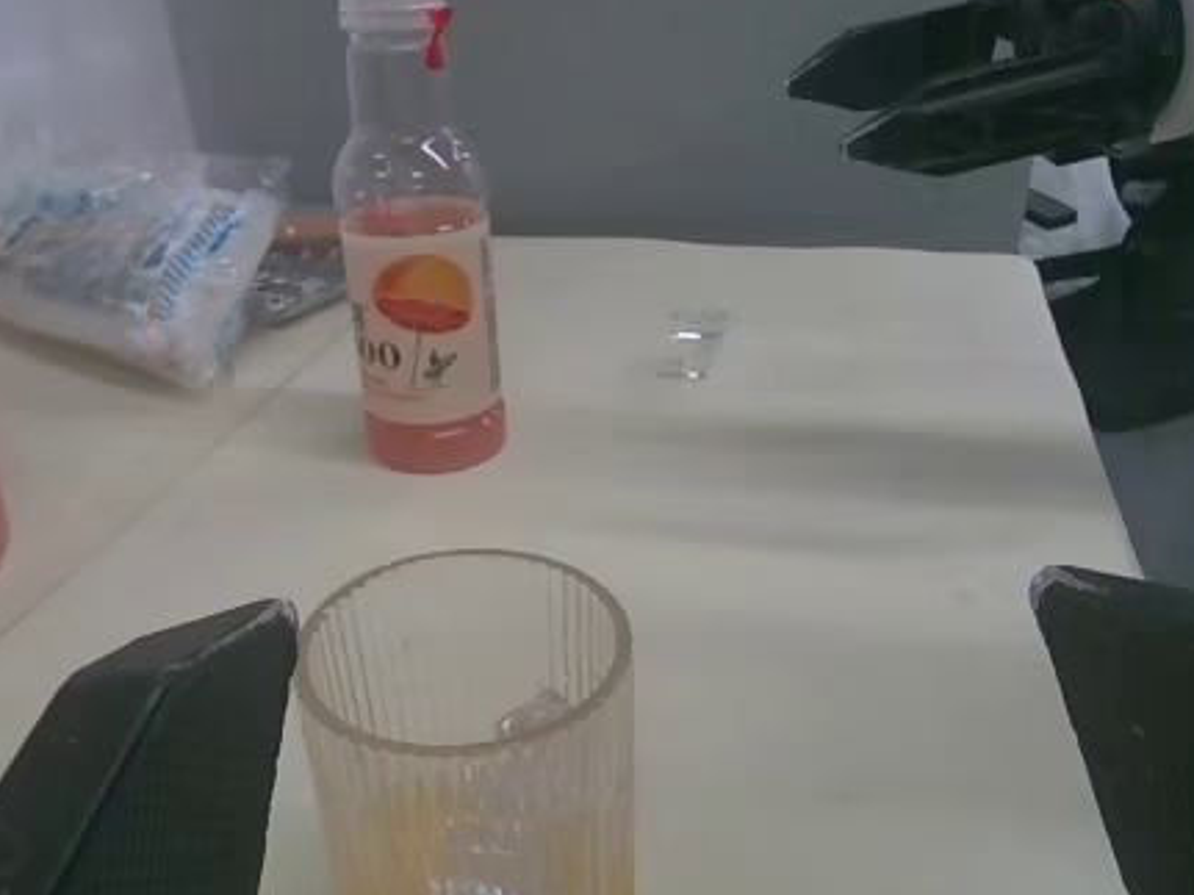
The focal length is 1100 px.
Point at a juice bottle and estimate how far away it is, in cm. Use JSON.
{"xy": [411, 195], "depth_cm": 43.0}
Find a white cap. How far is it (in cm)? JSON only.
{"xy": [380, 1], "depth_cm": 40.9}
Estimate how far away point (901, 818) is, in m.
0.29
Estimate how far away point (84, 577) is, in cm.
42.2
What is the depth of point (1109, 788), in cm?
8.8
